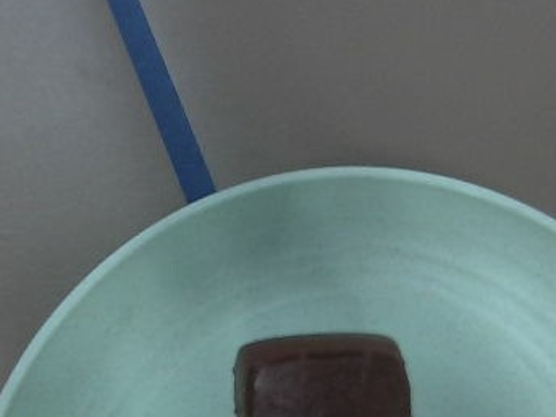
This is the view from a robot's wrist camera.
Operator: From where the camera sits, does the spot at pixel (141, 73) lie nearer than the spot at pixel (81, 369)?
Robot: No
Operator: From where the camera sits, does the spot at pixel (254, 118) lie nearer than the spot at pixel (42, 408)?
Robot: No
Operator: Calculate the distance from the spot at pixel (539, 333) to the spot at pixel (42, 408). (in cm)
Robot: 13.7
Operator: Determine whether the spot at pixel (201, 340) is located at a distance greater than 10 centimeters from the camera.
Robot: Yes
Operator: distance camera the spot at pixel (458, 290)
(in cm)
Robot: 21.7
Operator: What is the distance between the spot at pixel (81, 369) and the spot at pixel (458, 290), measured point to point in cm?
Robot: 10.8
Operator: What is the distance between the camera and the spot at pixel (539, 333) in cm?
Robot: 21.2
